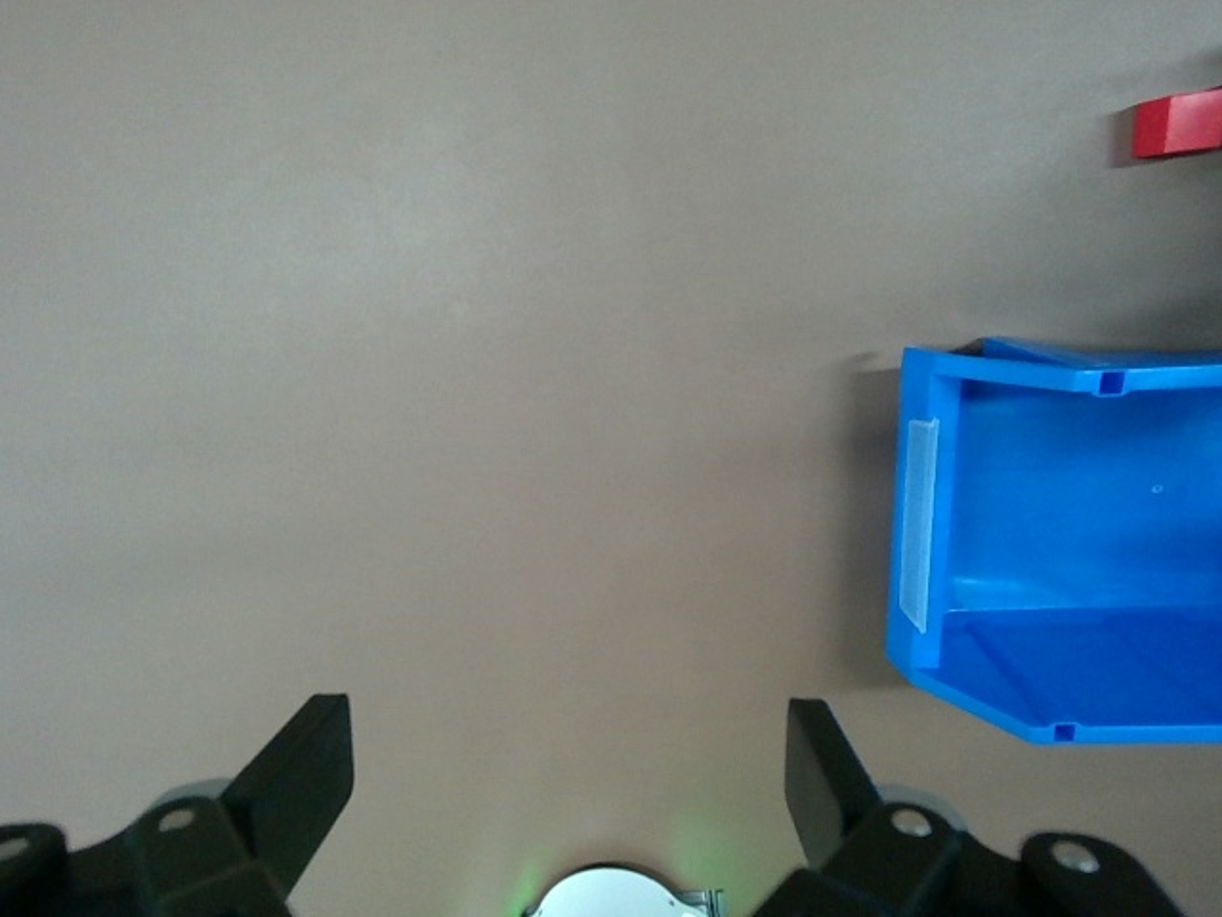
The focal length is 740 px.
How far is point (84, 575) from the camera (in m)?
0.621
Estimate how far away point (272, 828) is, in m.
0.118
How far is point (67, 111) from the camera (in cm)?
52.2
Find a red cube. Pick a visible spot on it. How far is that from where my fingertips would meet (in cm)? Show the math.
Where the fingertips would meet: pixel (570, 746), depth ≈ 16.4 cm
Red cube: pixel (1175, 127), depth ≈ 45.1 cm
Forward = object depth − fingertip depth = 45.1 − 16.4 = 28.7 cm
Right of the fingertips ≈ 35.3 cm
Down from the fingertips ≈ -27.1 cm
Total distance = √(forward² + right² + down²) = √(28.7² + 35.3² + (-27.1)²) = 53.0 cm
